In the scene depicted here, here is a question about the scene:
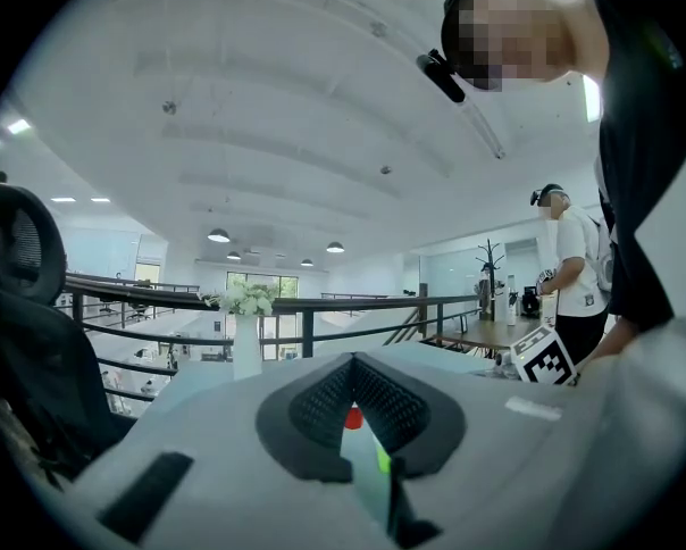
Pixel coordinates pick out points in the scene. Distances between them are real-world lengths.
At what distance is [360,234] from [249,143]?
4217mm

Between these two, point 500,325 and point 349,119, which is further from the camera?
point 349,119

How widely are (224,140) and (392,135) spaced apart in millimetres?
3010

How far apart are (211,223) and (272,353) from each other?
17.183 feet

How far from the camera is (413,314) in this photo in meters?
3.356

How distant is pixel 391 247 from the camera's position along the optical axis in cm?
455.5

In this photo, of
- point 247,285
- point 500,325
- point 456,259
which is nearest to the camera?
point 247,285

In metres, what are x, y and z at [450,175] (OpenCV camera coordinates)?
(2.264, -2.110, 2.941)

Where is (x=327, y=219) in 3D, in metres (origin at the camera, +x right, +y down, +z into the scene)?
(-0.489, -1.740, 5.238)

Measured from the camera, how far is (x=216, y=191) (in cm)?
351.0

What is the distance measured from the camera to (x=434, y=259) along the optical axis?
192.15 inches

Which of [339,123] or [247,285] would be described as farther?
[339,123]

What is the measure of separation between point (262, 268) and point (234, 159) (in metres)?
3.674

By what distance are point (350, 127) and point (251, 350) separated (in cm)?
321.1

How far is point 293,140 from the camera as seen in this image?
8.322 ft

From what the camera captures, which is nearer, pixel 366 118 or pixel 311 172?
pixel 366 118

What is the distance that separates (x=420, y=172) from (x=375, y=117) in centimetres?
165.6

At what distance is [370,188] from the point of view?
147.82 inches

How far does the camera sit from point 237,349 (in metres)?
0.453

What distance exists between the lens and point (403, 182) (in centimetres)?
354.7

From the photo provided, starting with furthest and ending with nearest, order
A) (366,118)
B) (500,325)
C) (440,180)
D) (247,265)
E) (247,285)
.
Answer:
(247,265) → (440,180) → (366,118) → (500,325) → (247,285)

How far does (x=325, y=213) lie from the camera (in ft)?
15.962

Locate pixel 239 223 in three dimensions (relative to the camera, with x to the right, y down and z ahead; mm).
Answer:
(-3370, -1656, 4957)
